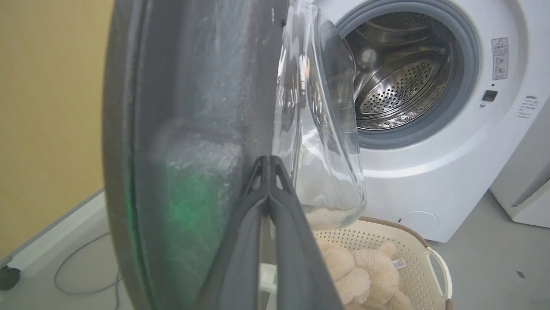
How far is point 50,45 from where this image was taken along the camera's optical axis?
0.54 m

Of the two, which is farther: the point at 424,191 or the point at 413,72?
the point at 413,72

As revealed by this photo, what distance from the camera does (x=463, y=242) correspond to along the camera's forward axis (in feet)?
2.14

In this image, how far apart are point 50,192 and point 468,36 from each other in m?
1.12

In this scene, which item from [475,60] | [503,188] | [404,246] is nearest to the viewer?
[475,60]

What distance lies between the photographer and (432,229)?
60.9 centimetres

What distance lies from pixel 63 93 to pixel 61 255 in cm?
50.2

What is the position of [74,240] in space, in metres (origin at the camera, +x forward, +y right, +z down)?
(0.669, -0.659, 0.302)

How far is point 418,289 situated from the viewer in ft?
1.50

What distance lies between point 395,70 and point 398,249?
21.86 inches

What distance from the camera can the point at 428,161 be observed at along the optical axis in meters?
0.52

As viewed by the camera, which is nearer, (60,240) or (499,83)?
(499,83)

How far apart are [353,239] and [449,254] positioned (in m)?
0.34

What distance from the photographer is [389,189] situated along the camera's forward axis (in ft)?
1.89

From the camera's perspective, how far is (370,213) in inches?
25.12

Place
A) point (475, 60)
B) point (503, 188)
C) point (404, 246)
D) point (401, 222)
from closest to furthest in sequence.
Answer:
point (475, 60), point (404, 246), point (401, 222), point (503, 188)

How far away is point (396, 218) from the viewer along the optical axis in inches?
24.50

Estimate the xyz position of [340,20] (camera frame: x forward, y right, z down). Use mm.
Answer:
(427, 141, -269)

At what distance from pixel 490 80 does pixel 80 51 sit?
106.1 cm

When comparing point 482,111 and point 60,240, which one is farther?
point 60,240

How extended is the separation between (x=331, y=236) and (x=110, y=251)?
672mm

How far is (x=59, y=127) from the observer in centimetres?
59.9

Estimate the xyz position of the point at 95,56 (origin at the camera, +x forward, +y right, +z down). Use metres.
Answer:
(0.654, -0.571, -0.302)
